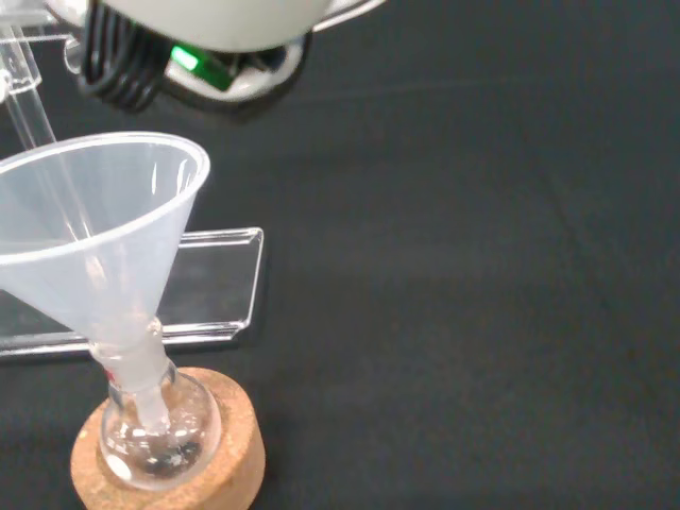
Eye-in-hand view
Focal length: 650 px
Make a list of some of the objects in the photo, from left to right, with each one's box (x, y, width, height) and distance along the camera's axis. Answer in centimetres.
1. translucent plastic funnel: [0, 133, 209, 217]; 25.2 cm
2. clear acrylic stand: [0, 227, 264, 135]; 39.7 cm

